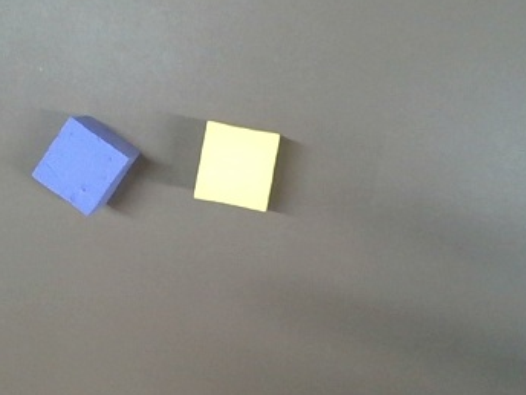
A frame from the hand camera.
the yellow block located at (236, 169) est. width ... 5.8 centimetres
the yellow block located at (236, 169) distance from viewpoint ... 48.0 centimetres
